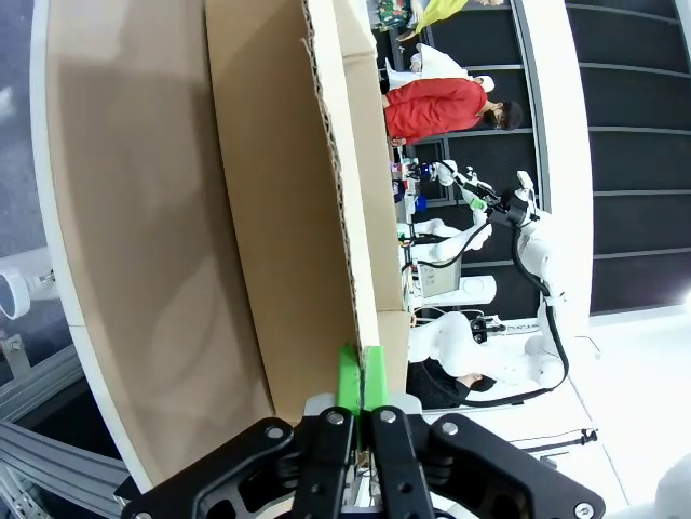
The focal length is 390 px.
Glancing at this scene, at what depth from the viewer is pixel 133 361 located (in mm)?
167

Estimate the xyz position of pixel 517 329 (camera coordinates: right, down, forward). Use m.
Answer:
(2.463, 0.910, 5.181)

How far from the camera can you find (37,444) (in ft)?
1.265

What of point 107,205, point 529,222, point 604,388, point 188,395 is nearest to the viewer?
point 107,205

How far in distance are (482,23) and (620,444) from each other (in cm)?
480.4

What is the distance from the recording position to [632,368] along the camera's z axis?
3.588m

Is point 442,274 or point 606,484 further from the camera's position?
point 442,274

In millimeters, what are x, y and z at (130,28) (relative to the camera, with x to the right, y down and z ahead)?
(-117, -128, 162)

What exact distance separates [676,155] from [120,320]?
19.959 ft

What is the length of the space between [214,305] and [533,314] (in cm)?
566.7

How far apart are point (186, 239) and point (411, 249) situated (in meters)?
2.256

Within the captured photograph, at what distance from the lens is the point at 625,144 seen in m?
3.961

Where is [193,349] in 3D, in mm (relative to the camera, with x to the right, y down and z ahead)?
(-90, 50, 218)

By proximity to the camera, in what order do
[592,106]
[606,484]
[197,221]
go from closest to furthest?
[197,221]
[606,484]
[592,106]

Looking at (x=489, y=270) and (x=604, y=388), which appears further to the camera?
(x=489, y=270)

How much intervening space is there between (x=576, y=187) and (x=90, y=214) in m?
5.178

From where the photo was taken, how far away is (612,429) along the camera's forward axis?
2866 millimetres

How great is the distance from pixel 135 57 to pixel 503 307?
5.611m

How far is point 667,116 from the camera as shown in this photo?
368.2 centimetres

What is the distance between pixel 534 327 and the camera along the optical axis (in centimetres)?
513.4

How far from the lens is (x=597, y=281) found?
4600 millimetres

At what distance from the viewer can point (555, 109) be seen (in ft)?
13.104

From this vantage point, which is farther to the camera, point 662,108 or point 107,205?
point 662,108
